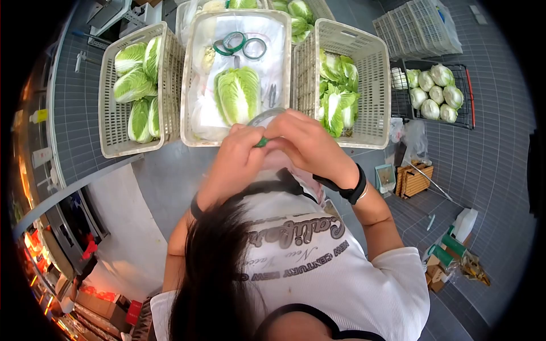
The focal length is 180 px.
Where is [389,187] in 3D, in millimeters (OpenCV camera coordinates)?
(1278, 152, 1629)

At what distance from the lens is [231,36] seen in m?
0.552

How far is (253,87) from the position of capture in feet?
1.835

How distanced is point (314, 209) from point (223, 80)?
0.517 m

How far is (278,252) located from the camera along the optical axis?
0.625ft

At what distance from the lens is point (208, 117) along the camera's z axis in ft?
2.100

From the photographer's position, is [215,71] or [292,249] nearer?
[292,249]

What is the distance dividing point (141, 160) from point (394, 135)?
8.282 feet

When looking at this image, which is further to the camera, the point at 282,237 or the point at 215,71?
the point at 215,71

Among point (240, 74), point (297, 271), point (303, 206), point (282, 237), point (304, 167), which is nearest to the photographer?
point (297, 271)

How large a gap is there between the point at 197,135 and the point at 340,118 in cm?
81.2

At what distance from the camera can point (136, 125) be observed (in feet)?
2.385

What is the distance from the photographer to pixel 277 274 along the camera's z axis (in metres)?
0.172

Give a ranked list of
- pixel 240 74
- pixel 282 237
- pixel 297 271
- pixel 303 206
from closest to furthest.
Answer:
1. pixel 297 271
2. pixel 282 237
3. pixel 303 206
4. pixel 240 74

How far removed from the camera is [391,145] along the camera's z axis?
1.604 metres

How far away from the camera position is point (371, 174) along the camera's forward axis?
1692 mm

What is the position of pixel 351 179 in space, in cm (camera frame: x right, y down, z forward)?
(12.1, 0.9, 25.5)

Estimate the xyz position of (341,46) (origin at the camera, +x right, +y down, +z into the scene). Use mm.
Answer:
(404, -762, 781)

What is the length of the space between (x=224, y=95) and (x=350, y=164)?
1.588 ft

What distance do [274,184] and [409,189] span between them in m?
1.917

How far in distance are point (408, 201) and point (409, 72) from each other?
1474 mm

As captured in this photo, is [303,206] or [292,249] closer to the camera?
[292,249]

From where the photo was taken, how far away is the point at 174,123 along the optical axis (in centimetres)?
73.7
